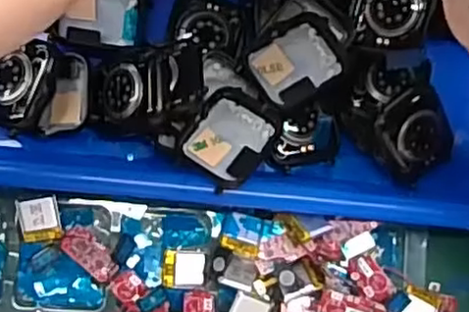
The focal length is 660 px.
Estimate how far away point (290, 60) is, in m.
0.294
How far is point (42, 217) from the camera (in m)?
0.308
